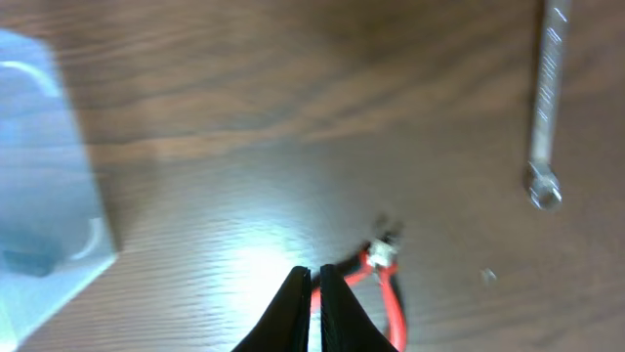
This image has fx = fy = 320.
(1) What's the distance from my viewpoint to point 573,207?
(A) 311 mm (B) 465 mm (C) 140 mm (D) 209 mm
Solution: (D)
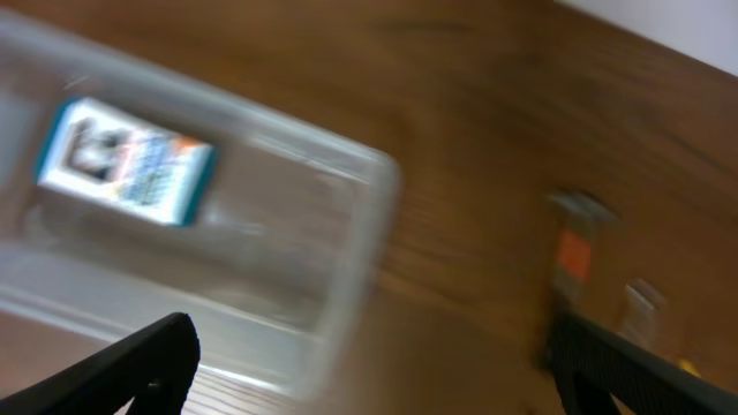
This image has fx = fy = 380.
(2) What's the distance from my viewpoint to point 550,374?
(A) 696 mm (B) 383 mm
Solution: (B)
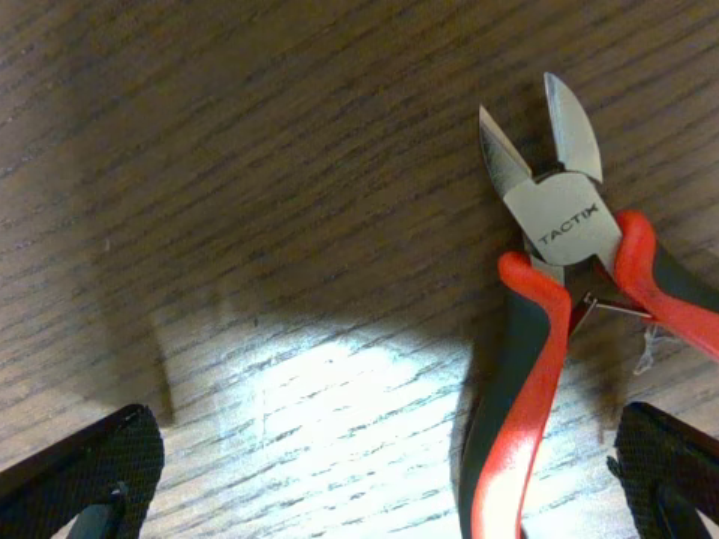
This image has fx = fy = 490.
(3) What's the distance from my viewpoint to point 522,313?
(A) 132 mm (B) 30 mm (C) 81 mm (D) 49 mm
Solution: (C)
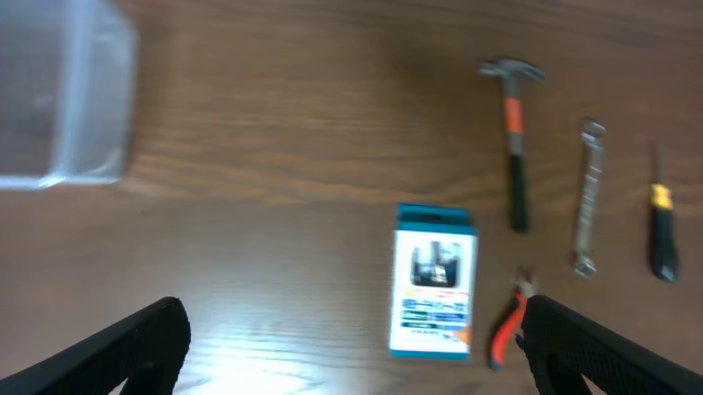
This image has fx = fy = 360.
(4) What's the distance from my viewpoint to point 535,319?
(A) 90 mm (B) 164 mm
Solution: (A)
